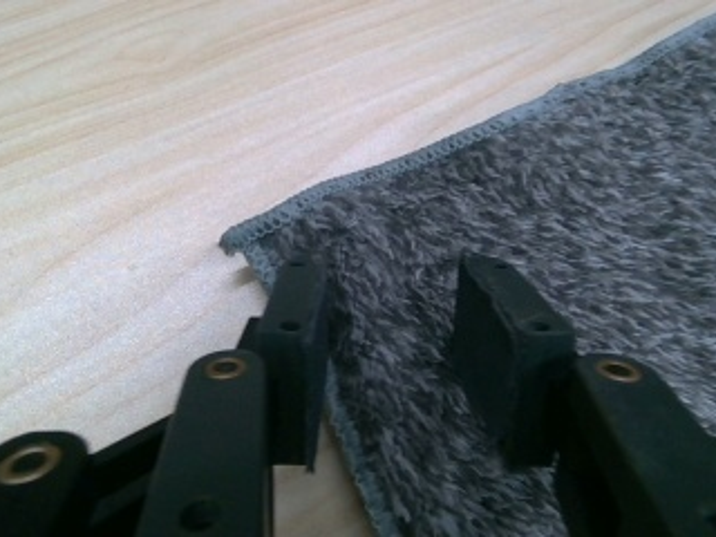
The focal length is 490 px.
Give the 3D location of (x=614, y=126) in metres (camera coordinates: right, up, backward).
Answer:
(0.077, 0.043, -0.146)

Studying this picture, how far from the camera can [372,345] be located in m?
0.09

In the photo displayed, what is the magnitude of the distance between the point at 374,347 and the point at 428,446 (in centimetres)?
2.0

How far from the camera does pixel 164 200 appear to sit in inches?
4.94

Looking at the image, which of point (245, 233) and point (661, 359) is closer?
point (661, 359)

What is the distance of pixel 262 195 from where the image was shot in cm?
12.8

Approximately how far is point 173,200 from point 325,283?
0.06 metres

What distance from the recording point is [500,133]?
0.14 m

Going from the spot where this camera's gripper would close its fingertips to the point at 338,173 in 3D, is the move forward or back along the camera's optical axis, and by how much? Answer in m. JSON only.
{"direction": "forward", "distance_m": 0.020}

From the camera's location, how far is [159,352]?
0.11 m

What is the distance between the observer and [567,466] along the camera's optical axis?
0.07 meters

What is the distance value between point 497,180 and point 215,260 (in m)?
0.08

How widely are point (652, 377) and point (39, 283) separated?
126 mm

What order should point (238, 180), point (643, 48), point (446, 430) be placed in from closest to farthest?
point (446, 430) < point (238, 180) < point (643, 48)

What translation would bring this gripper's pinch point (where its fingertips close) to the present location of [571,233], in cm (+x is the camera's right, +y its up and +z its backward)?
(4.2, 1.6, -0.3)

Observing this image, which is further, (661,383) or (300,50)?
(300,50)

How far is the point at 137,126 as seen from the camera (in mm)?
134

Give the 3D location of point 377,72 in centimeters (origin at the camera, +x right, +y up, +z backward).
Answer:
(0.6, 6.0, -14.9)

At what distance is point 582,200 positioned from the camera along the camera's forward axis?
0.438ft

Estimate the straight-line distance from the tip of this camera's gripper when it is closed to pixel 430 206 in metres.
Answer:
0.02

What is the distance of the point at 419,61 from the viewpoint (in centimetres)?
15.2

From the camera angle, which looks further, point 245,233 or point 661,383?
point 245,233

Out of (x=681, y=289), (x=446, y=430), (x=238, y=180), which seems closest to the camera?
(x=446, y=430)

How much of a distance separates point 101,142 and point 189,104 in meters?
0.03

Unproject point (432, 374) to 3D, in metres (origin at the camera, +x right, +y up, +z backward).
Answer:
(0.014, -0.020, -0.093)

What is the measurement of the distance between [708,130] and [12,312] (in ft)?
0.65

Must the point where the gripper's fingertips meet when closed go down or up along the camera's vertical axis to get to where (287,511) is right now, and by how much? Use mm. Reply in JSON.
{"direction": "down", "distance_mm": 43}
